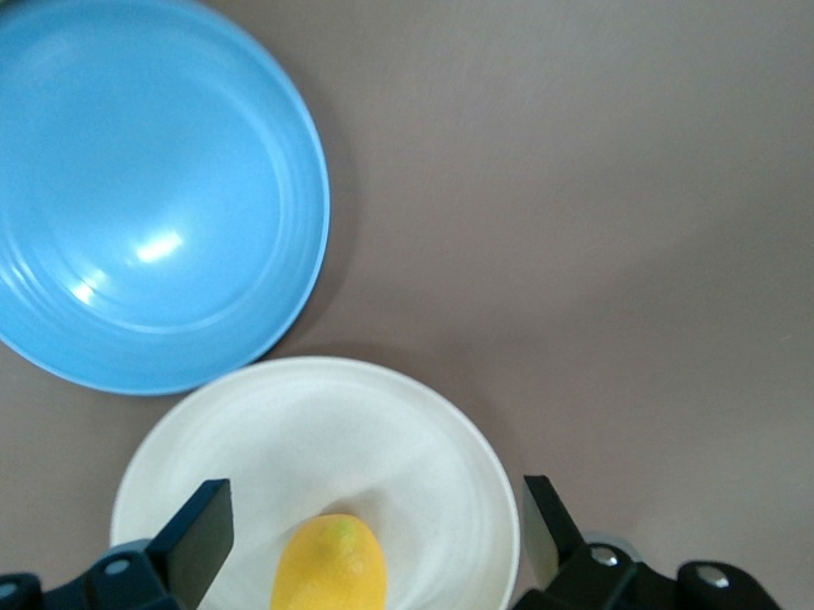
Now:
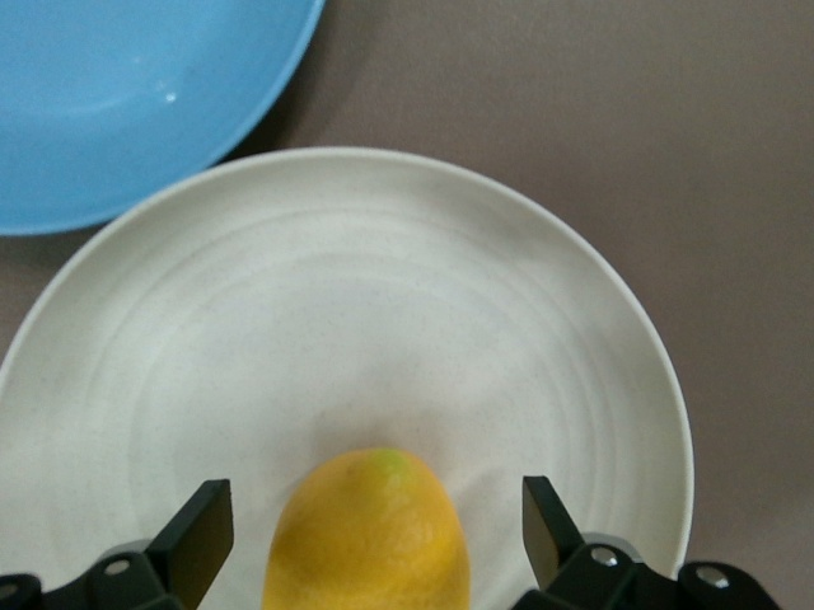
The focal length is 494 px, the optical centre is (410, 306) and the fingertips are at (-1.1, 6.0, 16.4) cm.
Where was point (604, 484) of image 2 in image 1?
[475, 538]
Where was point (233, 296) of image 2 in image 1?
[256, 420]
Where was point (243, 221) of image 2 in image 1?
[262, 382]
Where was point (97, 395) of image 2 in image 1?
[174, 475]
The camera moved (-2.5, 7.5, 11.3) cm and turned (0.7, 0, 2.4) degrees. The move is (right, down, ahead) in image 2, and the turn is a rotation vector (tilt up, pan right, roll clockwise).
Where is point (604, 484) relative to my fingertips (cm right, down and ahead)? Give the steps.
In image 1: (475, 538)
Lens distortion: small
With the camera's turn undone = (475, 538) rotated by (-0.7, 0, -2.4) degrees = (485, 542)
Shift in x = 485 - 604 = -119 px
Pixels from centre = 485 - 410 = 75 px
Depth = (focal length * move right - pixels from centre * move ahead) / shift = (494 * (-2.5) - 75 * 11.3) / (-119) = (-1235 - 847.5) / (-119) = -2082.5 / (-119) = 17.5 cm
Right of the camera = (x - centre x) * depth / focal length = (604 - 410) * 17.5 / 494 = 6.9 cm
Down from the camera = (y - centre y) * depth / focal length = (484 - 306) * 17.5 / 494 = 6.3 cm
From the fingertips = (right, down, depth) - fingertips = (6.9, 6.3, 17.5) - (-1.1, 6.0, 16.4) = (8.0, 0.3, 1.1) cm
Is that point where the fingertips would close? no
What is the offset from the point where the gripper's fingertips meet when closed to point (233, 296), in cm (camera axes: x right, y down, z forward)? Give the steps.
In image 1: (256, 420)
Lens distortion: small
With the camera's turn undone = (256, 420) rotated by (-0.7, 0, -2.4) degrees = (261, 433)
Shift in y = 433 - 296 = 137 px
Pixels from centre = 433 - 306 = 127 px
Depth = (focal length * move down - pixels from centre * move ahead) / shift = (494 * 7.5 - 127 * 11.3) / 137 = (3705 - 1435.1) / 137 = 2269.9 / 137 = 16.6 cm
Right of the camera = (x - centre x) * depth / focal length = (233 - 410) * 16.6 / 494 = -5.9 cm
Down from the camera = (y - centre y) * depth / focal length = (296 - 306) * 16.6 / 494 = -0.3 cm
From the fingertips = (right, down, depth) - fingertips = (-5.9, -0.3, 16.6) - (-1.1, 6.0, 16.4) = (-4.8, -6.3, 0.2) cm
Is that point where the fingertips would close? no
